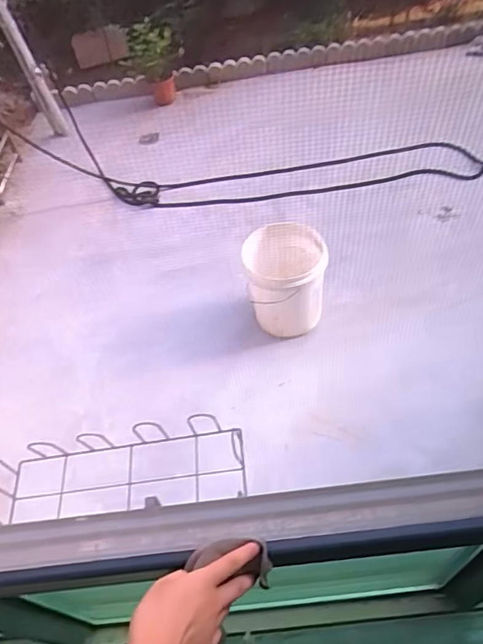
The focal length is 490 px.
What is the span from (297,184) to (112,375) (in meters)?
1.47

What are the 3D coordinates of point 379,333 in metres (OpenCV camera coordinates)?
(0.553, 0.048, 1.965)

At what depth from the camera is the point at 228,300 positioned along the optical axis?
209.5 cm

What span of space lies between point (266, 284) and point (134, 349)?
2.268 ft

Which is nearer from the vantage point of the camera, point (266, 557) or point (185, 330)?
point (266, 557)

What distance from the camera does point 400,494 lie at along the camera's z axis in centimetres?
58.1

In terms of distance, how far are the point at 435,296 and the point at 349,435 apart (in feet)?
2.62

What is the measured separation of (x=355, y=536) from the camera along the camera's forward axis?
0.49m

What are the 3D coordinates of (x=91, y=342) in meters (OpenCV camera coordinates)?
(-0.657, 0.090, 2.152)

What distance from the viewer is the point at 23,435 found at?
1.81m

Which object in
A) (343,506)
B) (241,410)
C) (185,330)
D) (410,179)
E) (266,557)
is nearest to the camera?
(266,557)

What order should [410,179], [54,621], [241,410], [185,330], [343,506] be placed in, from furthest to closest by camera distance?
[410,179] > [185,330] > [241,410] > [54,621] > [343,506]

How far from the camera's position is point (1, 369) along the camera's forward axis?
2078mm

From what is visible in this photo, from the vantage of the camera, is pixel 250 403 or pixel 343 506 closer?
pixel 343 506

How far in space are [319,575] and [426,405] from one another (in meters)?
0.83

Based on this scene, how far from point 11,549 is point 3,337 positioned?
70.33 inches

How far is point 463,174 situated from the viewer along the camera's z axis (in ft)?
8.60

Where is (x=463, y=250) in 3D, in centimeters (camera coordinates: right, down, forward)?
(102.1, -32.9, 225.3)

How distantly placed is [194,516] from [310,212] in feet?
6.84

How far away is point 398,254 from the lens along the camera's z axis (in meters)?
2.29

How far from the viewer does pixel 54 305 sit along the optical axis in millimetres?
2272

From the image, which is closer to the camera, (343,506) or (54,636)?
(343,506)

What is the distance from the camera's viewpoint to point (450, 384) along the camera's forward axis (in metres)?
1.75
